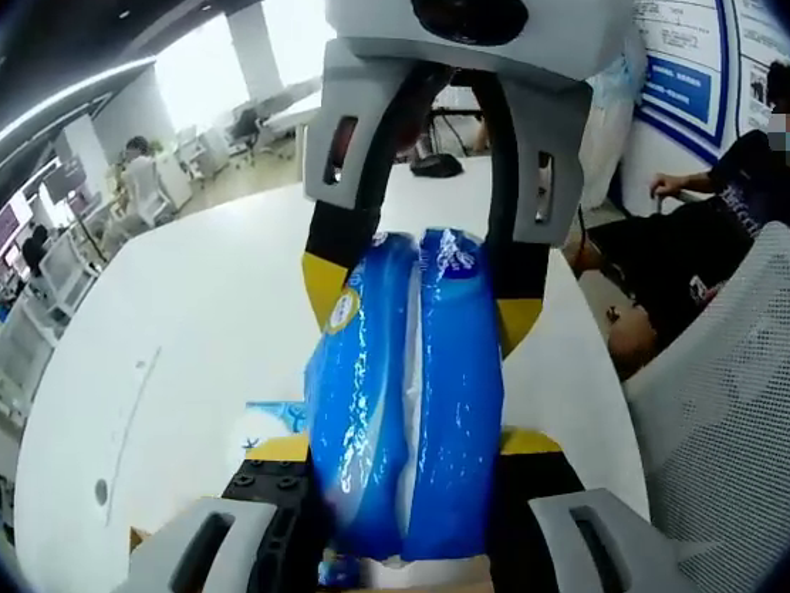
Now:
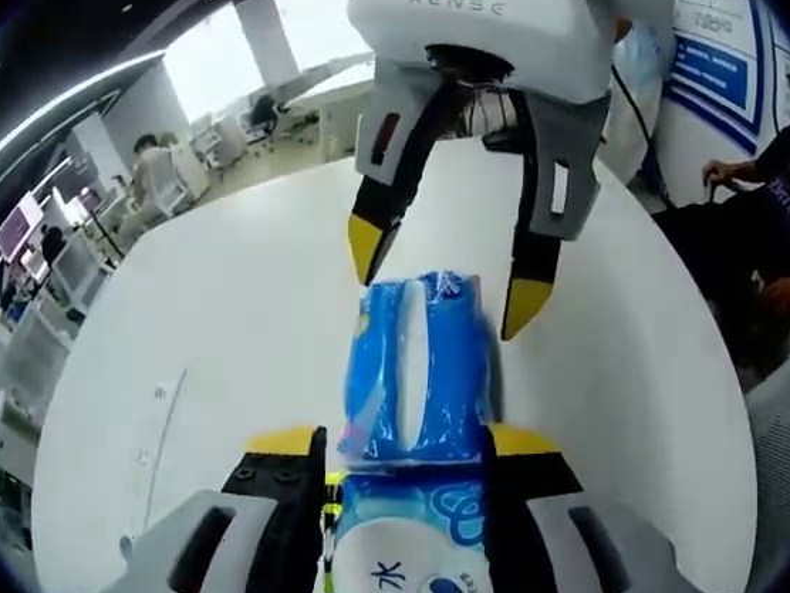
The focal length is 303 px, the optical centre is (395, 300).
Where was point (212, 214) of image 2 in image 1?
[192, 225]
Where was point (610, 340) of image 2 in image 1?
hidden
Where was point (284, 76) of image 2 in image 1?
[269, 90]
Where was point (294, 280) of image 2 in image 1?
[244, 283]
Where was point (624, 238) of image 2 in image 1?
hidden
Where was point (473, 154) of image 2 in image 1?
[401, 180]
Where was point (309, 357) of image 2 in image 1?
[246, 336]
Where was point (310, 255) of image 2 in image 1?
[258, 264]
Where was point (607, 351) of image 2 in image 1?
hidden
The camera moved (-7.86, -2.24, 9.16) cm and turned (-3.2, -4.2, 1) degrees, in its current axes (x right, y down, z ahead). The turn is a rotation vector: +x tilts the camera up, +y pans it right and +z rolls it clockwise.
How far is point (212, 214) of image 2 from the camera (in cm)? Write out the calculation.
In image 1: (192, 225)
Lens distortion: too large to triangulate
Estimated depth ≈ 54.6 cm
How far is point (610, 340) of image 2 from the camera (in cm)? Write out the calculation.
In image 1: hidden, so can't triangulate
Estimated depth ≈ 19.5 cm
